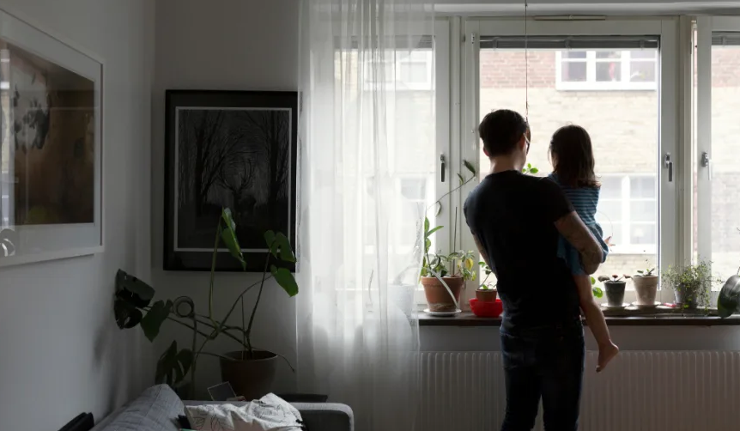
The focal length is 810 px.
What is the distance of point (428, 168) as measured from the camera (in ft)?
11.2

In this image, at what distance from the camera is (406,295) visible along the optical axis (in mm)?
3368

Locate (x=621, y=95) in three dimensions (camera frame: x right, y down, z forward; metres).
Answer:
(1.18, -0.56, 3.80)

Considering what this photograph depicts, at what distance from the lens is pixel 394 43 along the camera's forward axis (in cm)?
338

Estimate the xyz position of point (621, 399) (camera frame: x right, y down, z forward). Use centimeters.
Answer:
(106, 78, 343)

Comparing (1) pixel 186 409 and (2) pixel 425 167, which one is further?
(2) pixel 425 167

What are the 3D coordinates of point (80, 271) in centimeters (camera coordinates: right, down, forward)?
(-95, 18, 265)

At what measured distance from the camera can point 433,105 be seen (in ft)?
11.2

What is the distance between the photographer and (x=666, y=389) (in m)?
3.43

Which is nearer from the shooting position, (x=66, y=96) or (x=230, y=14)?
(x=66, y=96)

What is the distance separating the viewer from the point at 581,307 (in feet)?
9.47

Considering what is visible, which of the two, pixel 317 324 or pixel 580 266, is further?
pixel 317 324

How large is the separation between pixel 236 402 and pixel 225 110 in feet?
4.22

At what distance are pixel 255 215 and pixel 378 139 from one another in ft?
2.06

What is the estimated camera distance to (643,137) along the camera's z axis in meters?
3.80

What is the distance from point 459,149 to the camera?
3.75m

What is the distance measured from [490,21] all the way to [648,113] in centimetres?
86

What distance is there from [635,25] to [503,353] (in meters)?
1.80

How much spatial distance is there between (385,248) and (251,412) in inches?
39.2

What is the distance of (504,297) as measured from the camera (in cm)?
282

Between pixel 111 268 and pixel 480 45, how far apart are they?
194cm
